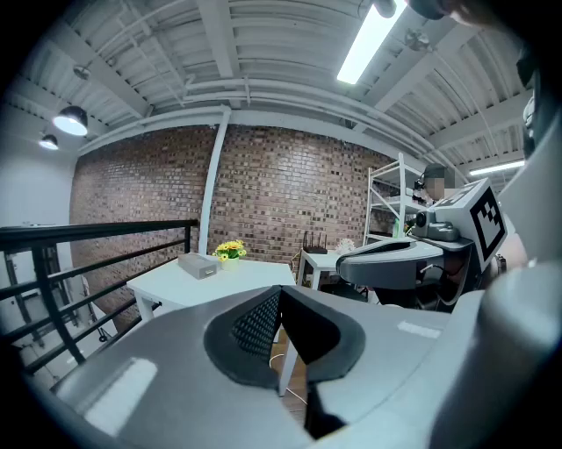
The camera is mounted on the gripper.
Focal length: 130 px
### What's the camera depth reading for the box near (198, 265)? Measure in meters. Just the number.
0.594

### Depth estimate for the table near (237, 281), please. Measure in meters. Just the number.
0.638

### From this vantage point, how far off is point (260, 234)? Measure in meters. Just the number.
1.599

### How far back from point (397, 247) is point (247, 279) along the optical axis? Measure in meters. Just the number.
0.539

### Need depth of point (331, 270) from the camera. Measure in meters. Just the number.
1.045

### Would you say point (398, 211) sits under 4 meters away from the camera? (Y/N)
Y

### Tell me the distance from the viewpoint to point (288, 242). Measure in meters. Just the number.
1.630

